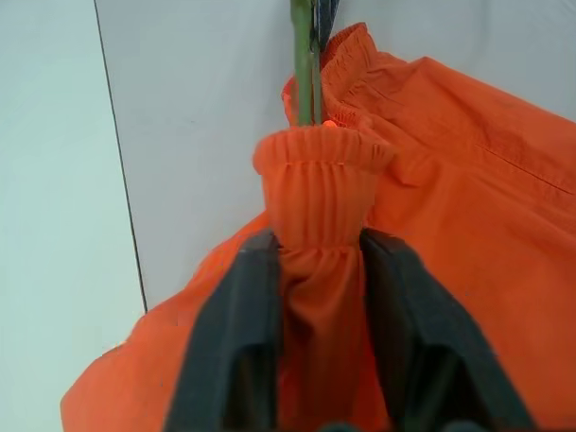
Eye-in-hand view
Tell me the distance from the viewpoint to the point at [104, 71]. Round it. ~0.38 meters.
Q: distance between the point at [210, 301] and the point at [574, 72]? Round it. ~0.28 meters.
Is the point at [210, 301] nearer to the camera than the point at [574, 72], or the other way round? The point at [210, 301].
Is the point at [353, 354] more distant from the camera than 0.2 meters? No.
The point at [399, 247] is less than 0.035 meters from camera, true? No.
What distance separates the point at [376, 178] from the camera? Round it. ~0.09 meters.
